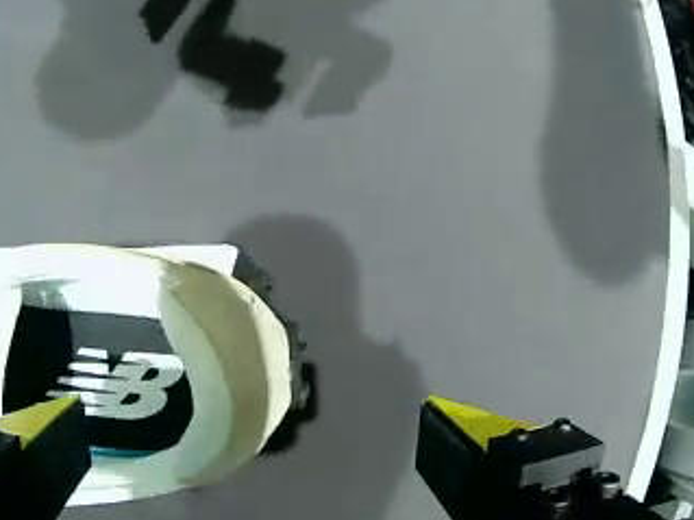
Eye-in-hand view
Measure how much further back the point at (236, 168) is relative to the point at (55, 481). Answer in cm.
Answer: 14.0
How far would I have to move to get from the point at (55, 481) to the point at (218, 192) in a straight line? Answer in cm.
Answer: 15.9
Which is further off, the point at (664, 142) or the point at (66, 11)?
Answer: point at (664, 142)
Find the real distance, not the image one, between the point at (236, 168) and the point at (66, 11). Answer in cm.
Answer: 14.0
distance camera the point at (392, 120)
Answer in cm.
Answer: 23.7
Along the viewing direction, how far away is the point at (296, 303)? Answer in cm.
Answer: 21.8
